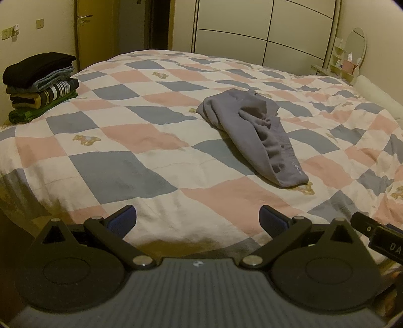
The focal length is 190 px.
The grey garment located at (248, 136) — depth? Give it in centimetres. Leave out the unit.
40.9

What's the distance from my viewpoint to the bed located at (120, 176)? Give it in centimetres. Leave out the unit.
32.0

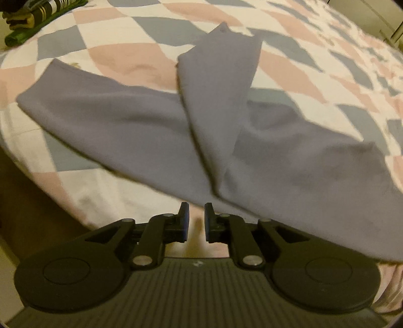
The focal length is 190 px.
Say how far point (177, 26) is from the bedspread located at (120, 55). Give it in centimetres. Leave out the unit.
13.2

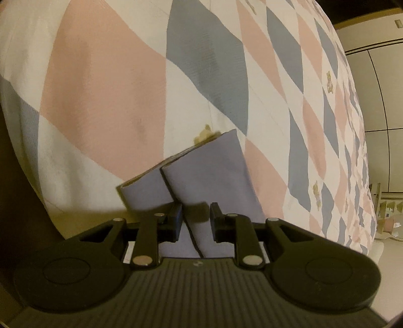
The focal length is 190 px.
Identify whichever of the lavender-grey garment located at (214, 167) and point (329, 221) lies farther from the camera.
point (329, 221)

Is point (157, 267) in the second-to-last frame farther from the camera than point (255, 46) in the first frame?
no

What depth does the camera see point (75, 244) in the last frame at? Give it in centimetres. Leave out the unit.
6.1

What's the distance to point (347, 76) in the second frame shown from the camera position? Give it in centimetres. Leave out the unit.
32.6

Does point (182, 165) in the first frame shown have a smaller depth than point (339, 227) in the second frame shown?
no

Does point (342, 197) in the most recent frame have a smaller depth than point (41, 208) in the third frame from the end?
no

